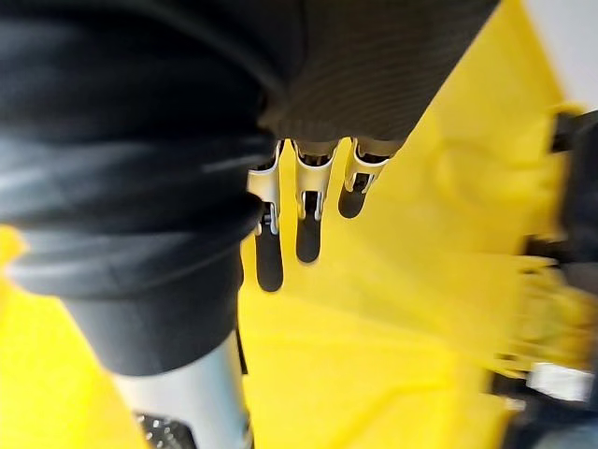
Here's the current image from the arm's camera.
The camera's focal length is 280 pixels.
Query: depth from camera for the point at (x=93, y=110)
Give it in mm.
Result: 40 mm
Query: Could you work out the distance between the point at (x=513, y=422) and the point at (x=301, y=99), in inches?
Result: 12.9 in
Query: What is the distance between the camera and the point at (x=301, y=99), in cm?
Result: 6.6 cm
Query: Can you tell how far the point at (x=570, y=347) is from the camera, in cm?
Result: 22.8 cm
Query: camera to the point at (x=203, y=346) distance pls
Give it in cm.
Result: 6.3 cm
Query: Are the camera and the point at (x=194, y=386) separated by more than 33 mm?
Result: Yep
